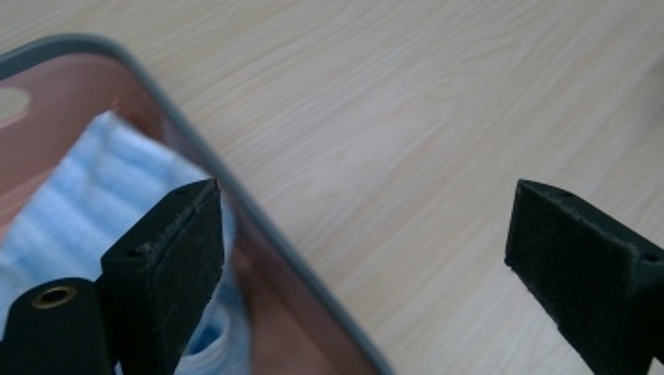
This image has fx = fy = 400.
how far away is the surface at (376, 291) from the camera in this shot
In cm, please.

26.4

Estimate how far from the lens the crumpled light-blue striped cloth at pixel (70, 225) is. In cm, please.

22.4

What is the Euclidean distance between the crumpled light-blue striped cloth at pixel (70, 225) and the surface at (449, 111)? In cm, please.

28.1

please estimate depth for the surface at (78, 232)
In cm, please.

22.2

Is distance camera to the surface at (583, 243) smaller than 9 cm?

yes

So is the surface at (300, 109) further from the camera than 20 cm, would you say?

yes

